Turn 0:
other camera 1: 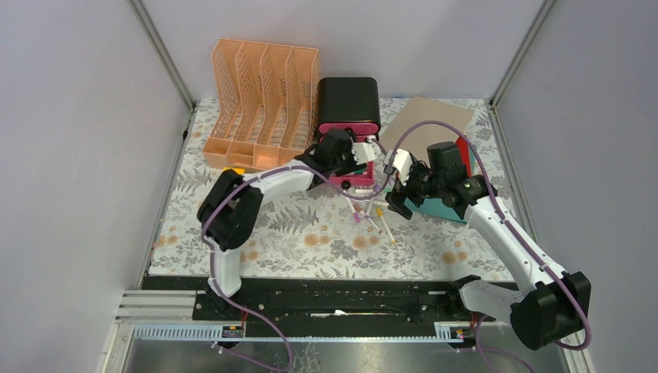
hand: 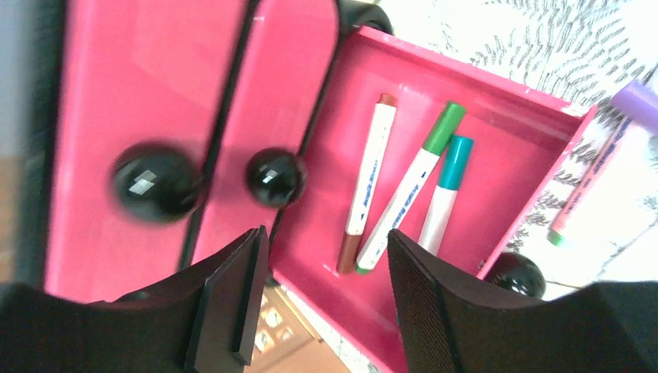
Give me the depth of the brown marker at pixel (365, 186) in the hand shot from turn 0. 21.8 cm
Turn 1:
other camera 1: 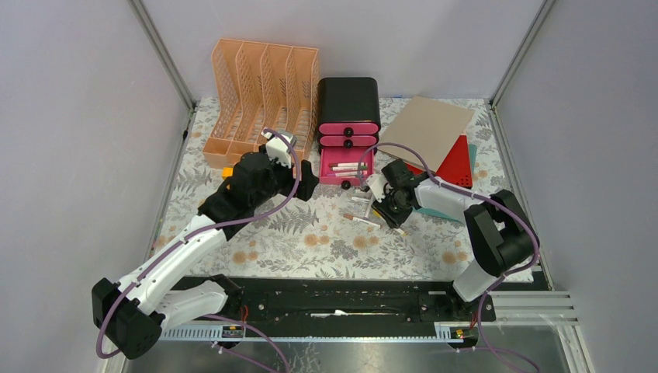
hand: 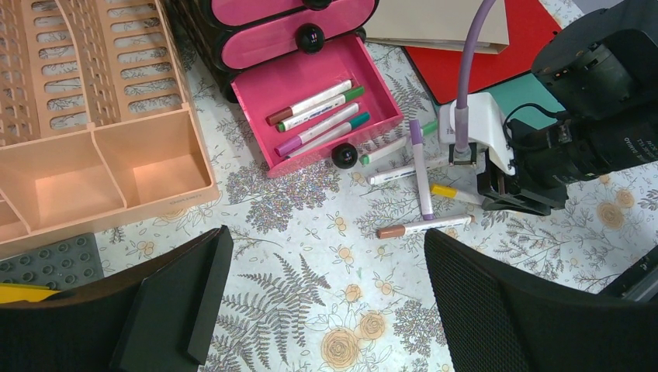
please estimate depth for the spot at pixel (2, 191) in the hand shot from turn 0 10.0 cm
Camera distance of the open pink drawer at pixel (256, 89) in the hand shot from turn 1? 40.5 cm
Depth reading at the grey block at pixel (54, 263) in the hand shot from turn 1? 31.8 cm
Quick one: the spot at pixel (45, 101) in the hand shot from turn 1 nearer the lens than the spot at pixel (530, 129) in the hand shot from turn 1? No
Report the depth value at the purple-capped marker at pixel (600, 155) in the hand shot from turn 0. 16.1 cm
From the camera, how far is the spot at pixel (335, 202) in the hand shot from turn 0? 24.2 cm
